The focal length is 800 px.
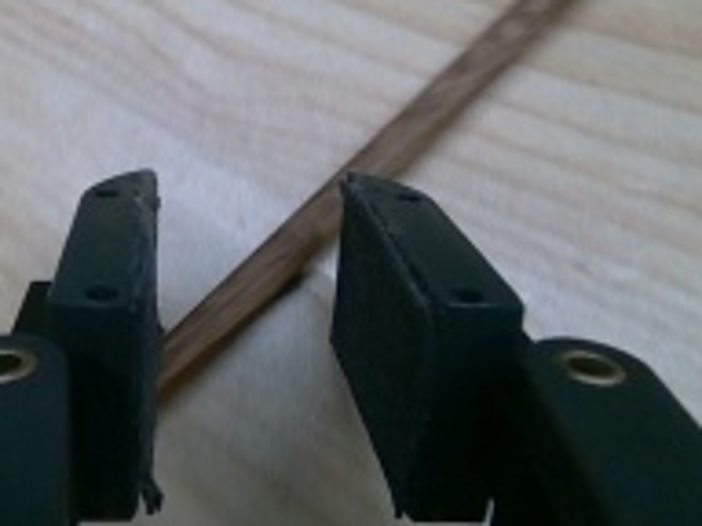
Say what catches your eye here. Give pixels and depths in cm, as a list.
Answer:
- stick (488, 52): 13.7 cm

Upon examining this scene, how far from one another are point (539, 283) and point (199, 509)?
57 mm

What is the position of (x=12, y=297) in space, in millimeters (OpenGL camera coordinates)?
(-48, -5, -107)

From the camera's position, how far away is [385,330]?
0.081 m

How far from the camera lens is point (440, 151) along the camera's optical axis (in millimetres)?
127

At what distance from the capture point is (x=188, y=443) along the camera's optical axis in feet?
0.339

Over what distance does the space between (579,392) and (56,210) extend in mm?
77

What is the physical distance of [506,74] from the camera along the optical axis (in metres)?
0.135

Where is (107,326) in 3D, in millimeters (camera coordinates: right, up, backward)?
(-22, -6, -69)

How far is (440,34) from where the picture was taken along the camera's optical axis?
137mm

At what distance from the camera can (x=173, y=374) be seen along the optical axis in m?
0.106

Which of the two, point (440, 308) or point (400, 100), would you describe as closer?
point (440, 308)

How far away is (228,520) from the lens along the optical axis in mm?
101

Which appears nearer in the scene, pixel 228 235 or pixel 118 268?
pixel 118 268

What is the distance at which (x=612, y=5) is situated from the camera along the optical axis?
0.474ft

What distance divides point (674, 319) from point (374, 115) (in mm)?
51

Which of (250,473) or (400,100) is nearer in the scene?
(250,473)

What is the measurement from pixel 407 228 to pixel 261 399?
1.41 inches
